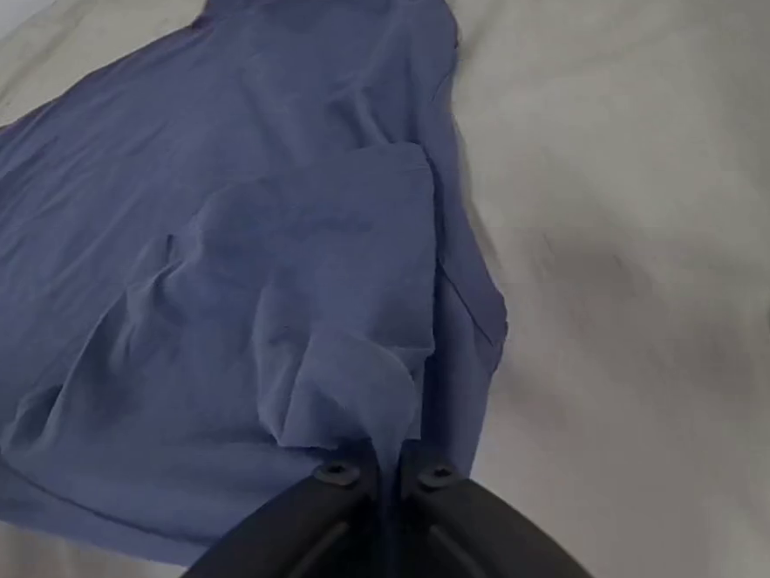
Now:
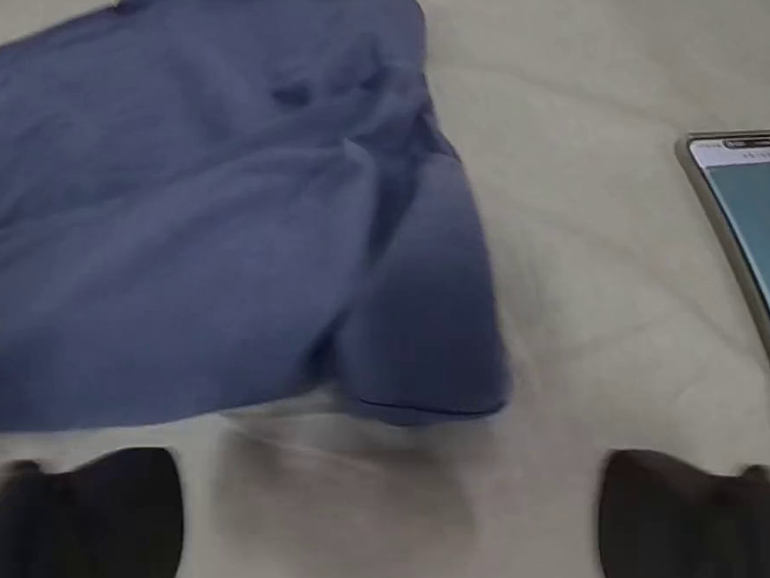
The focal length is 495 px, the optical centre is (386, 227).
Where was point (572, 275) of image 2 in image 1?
[648, 494]
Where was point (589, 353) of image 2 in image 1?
[652, 571]
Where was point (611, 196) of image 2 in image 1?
[699, 395]
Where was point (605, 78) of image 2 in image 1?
[705, 221]
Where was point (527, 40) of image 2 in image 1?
[619, 165]
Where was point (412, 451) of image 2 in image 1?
out of view
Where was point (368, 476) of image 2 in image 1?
out of view
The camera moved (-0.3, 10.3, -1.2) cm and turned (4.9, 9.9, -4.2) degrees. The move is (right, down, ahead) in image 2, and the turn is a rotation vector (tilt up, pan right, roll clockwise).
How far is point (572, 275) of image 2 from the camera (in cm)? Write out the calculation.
In image 1: (648, 494)
Lens distortion: too large to triangulate
Depth by eye: about 16.9 cm
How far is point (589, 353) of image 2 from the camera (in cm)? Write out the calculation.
In image 1: (652, 571)
Lens distortion: too large to triangulate
Depth by eye: about 15.1 cm
